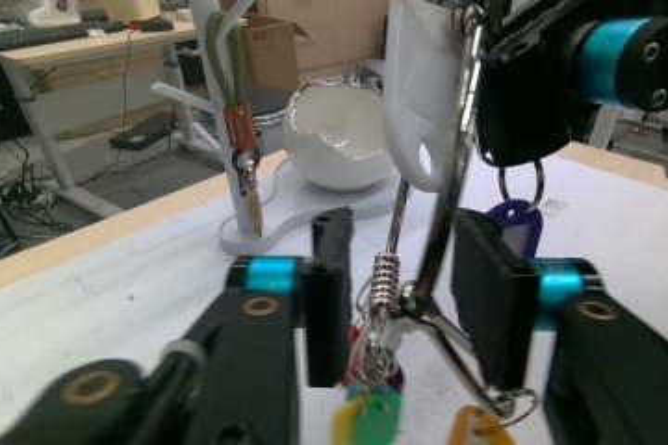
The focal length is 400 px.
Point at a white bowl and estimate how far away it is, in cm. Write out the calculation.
Location: (333, 125)
Opposite edges: (326, 81), (344, 191)
Apparent size = sqrt((344 - 326)^2 + (191 - 81)^2) = 111 px
True size: about 12.5 cm
Distance from the camera = focal length * true size / apparent size = 400 * 12.5 / 111 = 45.0 cm
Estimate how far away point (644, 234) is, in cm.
41.0
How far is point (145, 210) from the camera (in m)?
0.473
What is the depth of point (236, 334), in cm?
6.4
